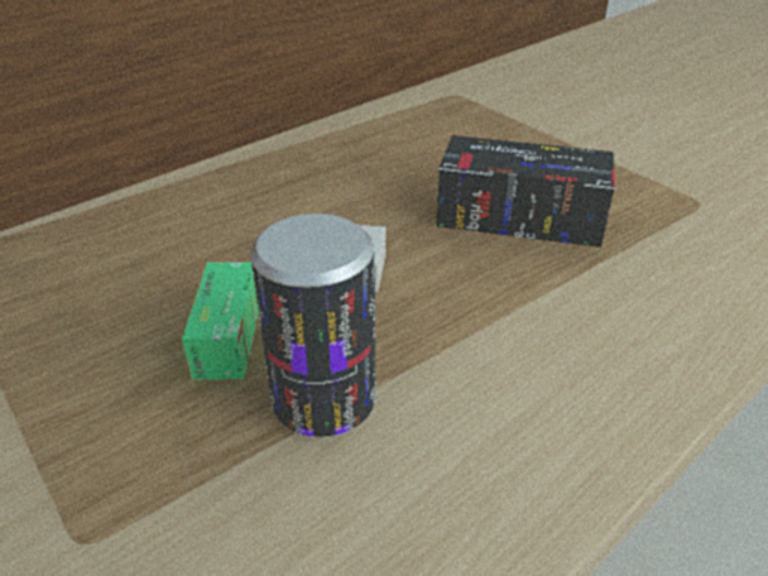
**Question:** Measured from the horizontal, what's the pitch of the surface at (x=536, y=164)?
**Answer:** 0°

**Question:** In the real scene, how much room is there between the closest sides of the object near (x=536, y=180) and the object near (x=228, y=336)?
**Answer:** 17.5 centimeters

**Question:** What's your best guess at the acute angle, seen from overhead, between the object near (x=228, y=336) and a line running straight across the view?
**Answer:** 89°

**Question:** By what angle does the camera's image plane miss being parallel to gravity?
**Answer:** 37°

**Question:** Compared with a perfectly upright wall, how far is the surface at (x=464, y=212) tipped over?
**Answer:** 0°

